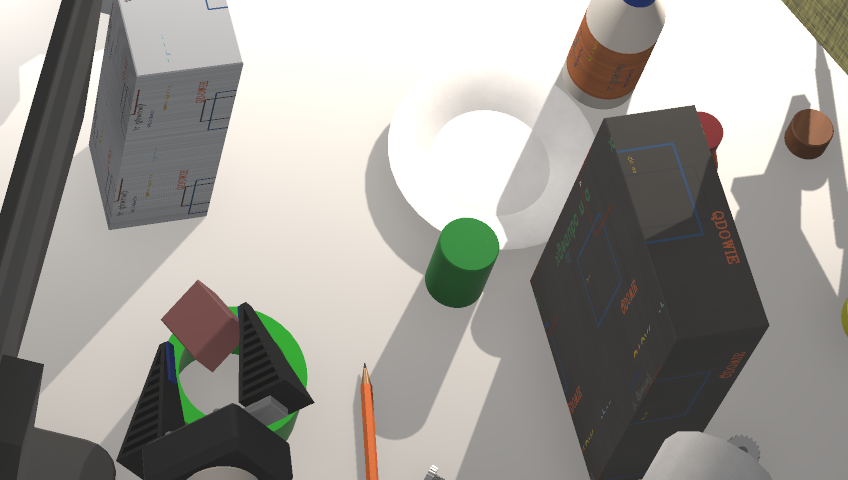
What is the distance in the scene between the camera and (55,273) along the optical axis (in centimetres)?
214.7

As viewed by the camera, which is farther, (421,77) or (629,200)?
(421,77)

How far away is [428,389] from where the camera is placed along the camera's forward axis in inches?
84.91

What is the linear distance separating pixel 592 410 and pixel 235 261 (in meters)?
0.278

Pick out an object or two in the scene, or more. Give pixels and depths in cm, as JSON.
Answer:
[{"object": "box", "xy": [646, 291], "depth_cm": 197.7}]

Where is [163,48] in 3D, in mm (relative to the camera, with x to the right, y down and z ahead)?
(-171, -125, 1998)

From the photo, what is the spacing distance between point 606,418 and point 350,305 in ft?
0.692

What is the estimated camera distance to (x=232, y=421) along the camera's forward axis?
172.6 centimetres

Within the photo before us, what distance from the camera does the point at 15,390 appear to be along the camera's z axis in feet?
5.886

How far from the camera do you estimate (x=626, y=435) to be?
2066mm

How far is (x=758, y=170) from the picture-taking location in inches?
90.21

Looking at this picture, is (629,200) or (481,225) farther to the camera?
(481,225)

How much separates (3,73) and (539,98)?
15.57 inches

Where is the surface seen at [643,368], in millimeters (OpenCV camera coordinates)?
(144, 84, 2004)

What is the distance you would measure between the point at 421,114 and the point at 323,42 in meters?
0.096

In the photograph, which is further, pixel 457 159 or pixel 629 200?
pixel 457 159

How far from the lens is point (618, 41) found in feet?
7.248

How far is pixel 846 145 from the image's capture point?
231.6 centimetres
